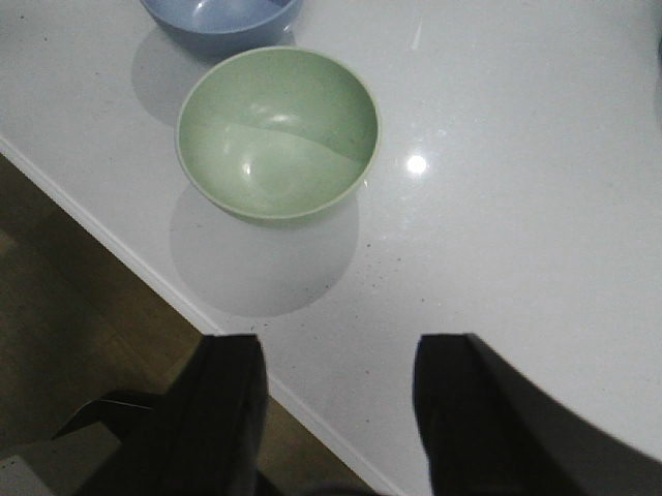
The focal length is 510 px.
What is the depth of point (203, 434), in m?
0.08
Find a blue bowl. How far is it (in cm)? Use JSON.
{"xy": [240, 30], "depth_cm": 36.2}
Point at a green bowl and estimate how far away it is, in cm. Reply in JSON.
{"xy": [279, 128], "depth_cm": 39.8}
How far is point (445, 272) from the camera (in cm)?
35.6
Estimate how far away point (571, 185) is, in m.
0.38
